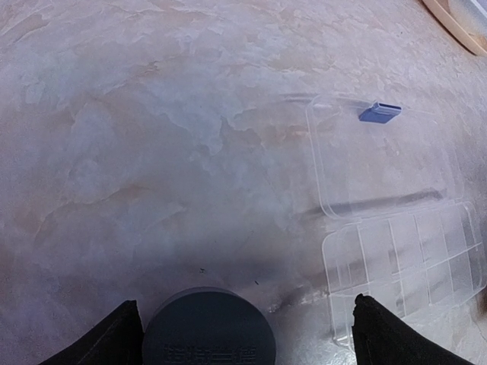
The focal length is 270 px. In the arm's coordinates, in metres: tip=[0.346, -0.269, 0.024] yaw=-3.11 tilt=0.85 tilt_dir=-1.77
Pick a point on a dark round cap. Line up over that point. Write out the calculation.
Dark round cap: pixel (208, 326)
Spot straight below the gripper: (247, 315)
Gap right in the image ≈ -0.015 m
Gap up in the image ≈ -0.004 m
Image right, in the arm's axes = (cos(yaw), sin(yaw)) = (cos(-3.11), sin(-3.11)) = (-1.000, -0.032)
Image up, in the arm's axes = (-sin(yaw), cos(yaw)) = (0.032, -1.000)
Move = gap right × image right + gap up × image up = -0.015 × (-1.000, -0.032) + (-0.004) × (0.032, -1.000) = (0.015, 0.004) m
New position = tip + move = (0.346, -0.269) + (0.015, 0.004) = (0.361, -0.265) m
Length of the move = √(0.015² + 0.004²) = 0.016 m
Already lined up (within 0.02 m)? 0.016 < 0.02, so yes
